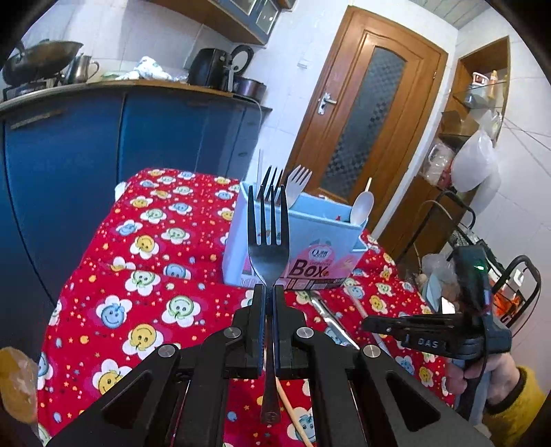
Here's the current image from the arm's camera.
* **the surface at (200, 165) camera range (m):** 1.015
* **the surface at (392, 309) camera range (m):** 0.293
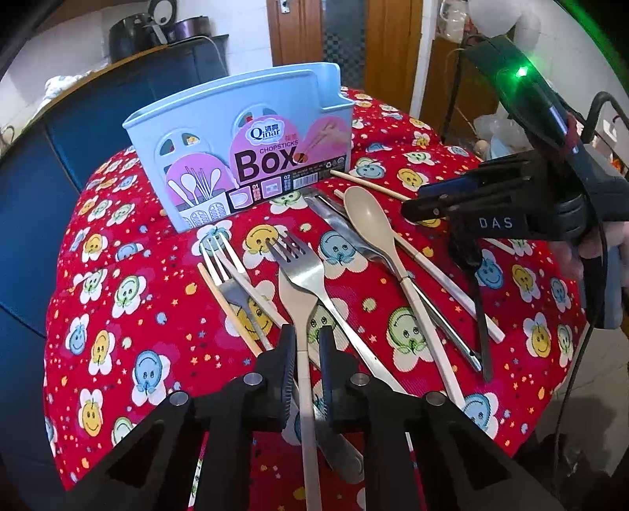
* **the surface at (432, 258) camera range (m):** 0.163
* **the surface at (356, 426) camera range (m):** 0.063
